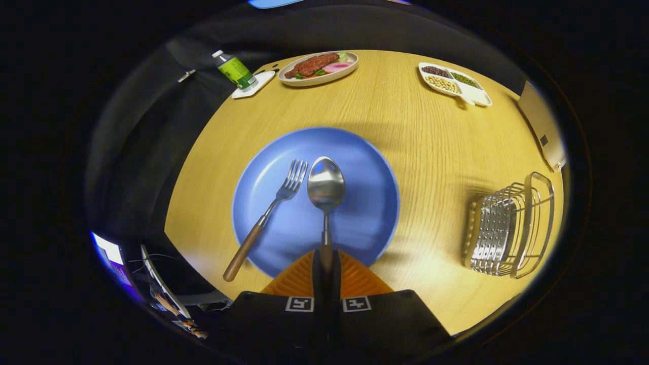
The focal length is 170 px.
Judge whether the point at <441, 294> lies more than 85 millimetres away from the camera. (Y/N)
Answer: Y
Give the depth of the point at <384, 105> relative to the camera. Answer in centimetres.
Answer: 22.4 centimetres
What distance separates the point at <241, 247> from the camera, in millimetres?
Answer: 168 millimetres
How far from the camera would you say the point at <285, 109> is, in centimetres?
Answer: 27.7 centimetres
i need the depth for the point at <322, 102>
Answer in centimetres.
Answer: 25.9 centimetres
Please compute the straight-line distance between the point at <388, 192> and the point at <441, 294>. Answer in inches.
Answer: 6.3 inches
